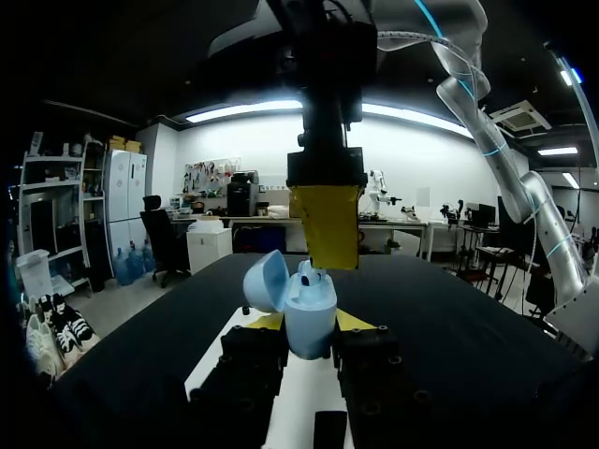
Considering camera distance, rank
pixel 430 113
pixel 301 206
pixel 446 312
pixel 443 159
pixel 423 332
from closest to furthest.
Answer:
pixel 301 206 → pixel 423 332 → pixel 446 312 → pixel 430 113 → pixel 443 159

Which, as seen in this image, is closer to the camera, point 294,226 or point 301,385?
point 301,385

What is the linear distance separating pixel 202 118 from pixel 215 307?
3447mm

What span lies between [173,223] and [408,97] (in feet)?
13.669

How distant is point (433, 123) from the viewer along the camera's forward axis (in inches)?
97.51

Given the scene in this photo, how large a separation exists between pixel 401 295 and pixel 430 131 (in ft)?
11.949

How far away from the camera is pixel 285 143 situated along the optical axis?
2.883 metres

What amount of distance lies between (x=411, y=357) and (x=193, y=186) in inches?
149.81

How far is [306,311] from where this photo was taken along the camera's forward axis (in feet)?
0.282

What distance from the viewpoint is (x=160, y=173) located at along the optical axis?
8.617ft

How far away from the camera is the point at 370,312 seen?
0.989ft

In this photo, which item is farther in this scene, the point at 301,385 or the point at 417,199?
the point at 417,199

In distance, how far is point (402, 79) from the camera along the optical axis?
77.49 inches

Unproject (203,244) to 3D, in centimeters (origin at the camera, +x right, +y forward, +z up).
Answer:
(-121.7, 195.5, -10.0)

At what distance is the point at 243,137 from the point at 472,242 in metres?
4.192

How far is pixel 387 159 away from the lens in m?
2.835

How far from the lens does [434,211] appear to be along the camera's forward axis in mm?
2879

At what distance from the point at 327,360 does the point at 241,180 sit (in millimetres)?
2844

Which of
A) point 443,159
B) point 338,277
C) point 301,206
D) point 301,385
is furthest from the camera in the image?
point 443,159

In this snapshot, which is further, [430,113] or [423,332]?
[430,113]

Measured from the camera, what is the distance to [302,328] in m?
0.089

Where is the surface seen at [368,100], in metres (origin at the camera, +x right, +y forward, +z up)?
(0.834, 2.398, 2.048)

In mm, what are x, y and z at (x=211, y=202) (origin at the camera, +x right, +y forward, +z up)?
(-1754, 3043, 570)
